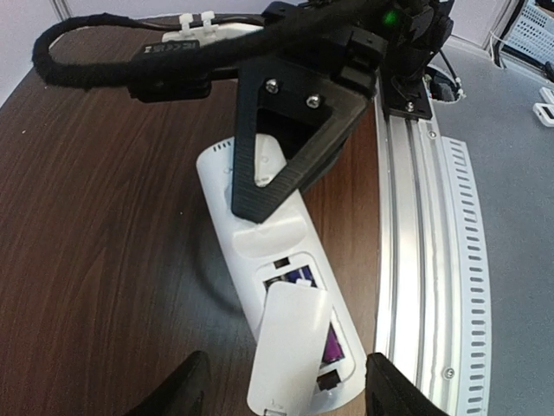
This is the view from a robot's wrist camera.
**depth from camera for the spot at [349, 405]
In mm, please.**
204

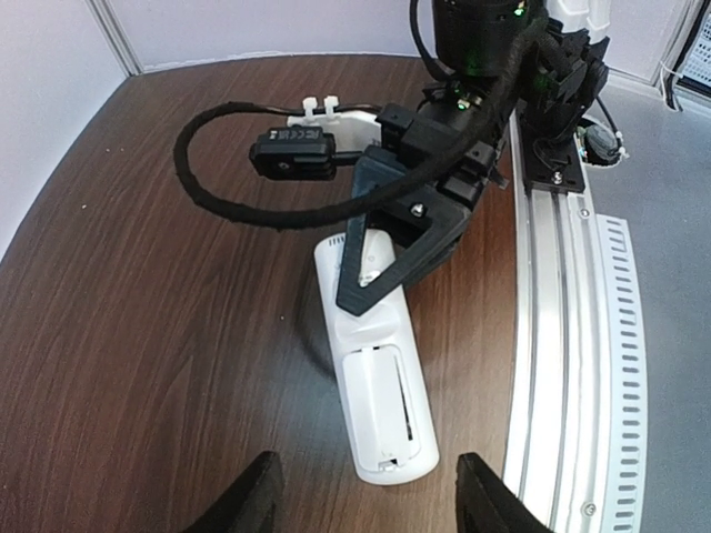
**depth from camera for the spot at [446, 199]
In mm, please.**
183

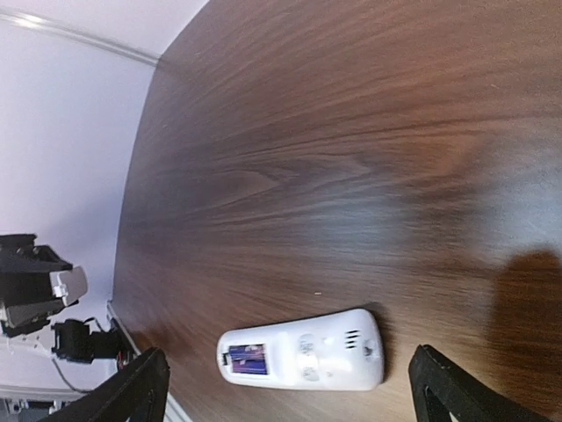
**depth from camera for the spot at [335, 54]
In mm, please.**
206

